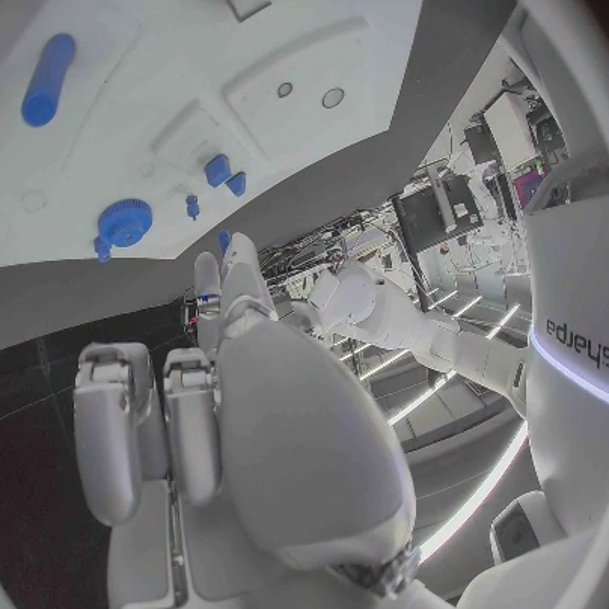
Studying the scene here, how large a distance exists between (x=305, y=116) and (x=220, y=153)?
8.6cm

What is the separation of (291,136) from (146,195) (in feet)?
0.520

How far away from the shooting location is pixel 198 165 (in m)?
0.165

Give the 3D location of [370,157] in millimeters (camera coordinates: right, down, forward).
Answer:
(115, -202, 311)

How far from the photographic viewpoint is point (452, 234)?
3.708 ft

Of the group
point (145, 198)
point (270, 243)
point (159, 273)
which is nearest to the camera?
point (145, 198)

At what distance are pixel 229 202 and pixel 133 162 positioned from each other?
15.8 cm

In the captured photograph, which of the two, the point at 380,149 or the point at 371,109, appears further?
the point at 380,149

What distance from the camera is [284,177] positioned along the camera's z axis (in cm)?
27.2

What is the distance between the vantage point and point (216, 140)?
150mm

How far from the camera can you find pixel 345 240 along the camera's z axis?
970 mm

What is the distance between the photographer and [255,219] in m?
0.382

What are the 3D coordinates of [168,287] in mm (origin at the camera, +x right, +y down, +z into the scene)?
(-372, -45, 478)

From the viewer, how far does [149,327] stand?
0.700 meters

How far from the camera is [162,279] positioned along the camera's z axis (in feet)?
1.326

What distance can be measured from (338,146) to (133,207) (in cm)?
25.3

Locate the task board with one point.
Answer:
(154,56)

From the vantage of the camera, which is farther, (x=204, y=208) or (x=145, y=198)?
(x=204, y=208)
